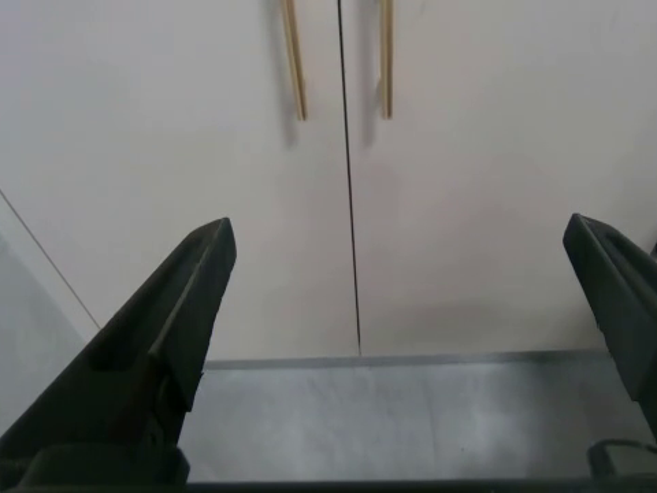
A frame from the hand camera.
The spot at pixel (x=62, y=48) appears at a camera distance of 42.2cm.
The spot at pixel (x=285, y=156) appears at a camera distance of 49.7cm.
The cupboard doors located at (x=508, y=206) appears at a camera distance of 53.8cm.
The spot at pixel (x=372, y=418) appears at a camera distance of 81.8cm.
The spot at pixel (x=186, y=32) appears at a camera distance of 40.8cm.
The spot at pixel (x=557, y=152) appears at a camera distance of 48.1cm.
